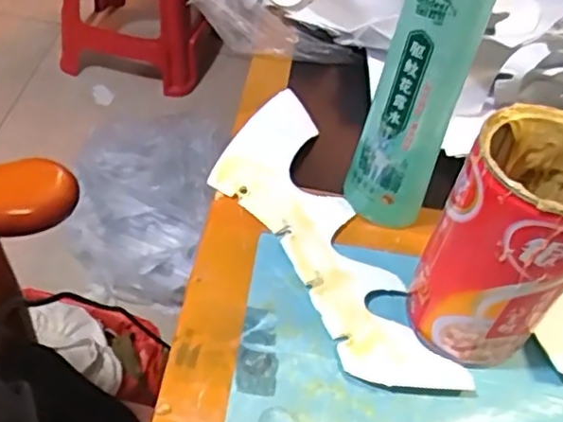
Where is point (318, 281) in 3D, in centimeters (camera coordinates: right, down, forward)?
(2.0, 3.9, 35.8)

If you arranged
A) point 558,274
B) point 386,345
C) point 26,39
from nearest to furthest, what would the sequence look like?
point 558,274, point 386,345, point 26,39

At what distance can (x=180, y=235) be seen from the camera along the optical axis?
117.2 cm

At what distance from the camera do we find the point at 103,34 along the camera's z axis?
4.843ft

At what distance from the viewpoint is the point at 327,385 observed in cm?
32.0

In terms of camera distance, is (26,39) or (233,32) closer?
(233,32)

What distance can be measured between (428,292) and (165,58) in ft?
4.099

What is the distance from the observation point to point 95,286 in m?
1.217

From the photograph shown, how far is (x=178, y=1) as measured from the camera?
1.345 meters

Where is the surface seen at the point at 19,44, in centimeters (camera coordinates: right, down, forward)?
(-67.5, -42.7, 166.9)

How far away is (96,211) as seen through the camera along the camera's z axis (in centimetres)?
121.6

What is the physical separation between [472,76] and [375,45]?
0.279 feet

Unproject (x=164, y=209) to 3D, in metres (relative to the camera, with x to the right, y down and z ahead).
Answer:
(-0.211, -0.002, 1.167)

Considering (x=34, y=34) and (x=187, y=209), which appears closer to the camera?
(x=187, y=209)

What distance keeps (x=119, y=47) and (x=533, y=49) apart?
1.240 m

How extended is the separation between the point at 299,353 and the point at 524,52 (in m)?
0.235

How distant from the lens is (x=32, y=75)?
1573 millimetres

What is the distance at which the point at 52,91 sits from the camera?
1550 mm

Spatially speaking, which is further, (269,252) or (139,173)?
(139,173)

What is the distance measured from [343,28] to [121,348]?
0.633 meters

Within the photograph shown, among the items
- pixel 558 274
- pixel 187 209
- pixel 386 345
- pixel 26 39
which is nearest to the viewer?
pixel 558 274

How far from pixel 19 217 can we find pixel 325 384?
0.305 m

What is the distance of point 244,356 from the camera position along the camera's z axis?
325mm
